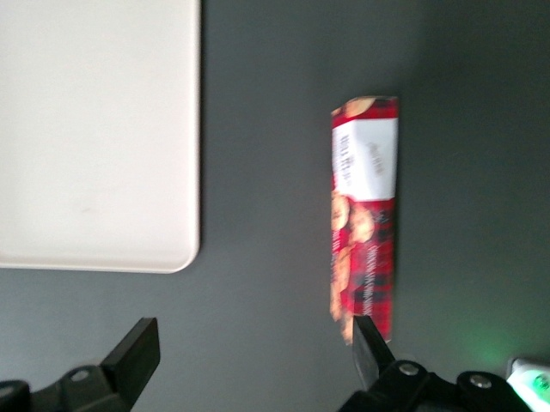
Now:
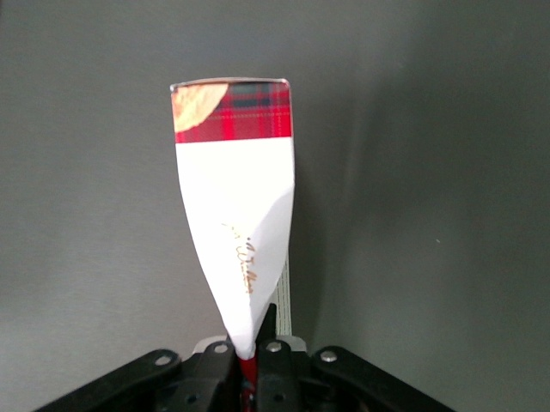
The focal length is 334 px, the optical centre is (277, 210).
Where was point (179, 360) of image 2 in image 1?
on the gripper
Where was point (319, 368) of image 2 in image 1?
on the gripper
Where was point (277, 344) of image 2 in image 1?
on the gripper
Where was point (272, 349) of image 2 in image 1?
on the gripper
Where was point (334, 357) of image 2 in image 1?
on the gripper
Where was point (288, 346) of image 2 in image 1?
on the gripper
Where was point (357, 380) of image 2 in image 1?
on the gripper
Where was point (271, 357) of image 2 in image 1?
on the gripper
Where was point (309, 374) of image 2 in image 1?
on the gripper
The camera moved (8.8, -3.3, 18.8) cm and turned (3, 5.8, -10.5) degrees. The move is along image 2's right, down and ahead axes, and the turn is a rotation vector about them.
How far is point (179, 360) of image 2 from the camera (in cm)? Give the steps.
Same point in image 1: it moves with the camera, so can't triangulate
Depth ≈ 10.9 cm
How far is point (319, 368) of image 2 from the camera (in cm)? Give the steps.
Same point in image 1: it moves with the camera, so can't triangulate
Depth ≈ 10.3 cm
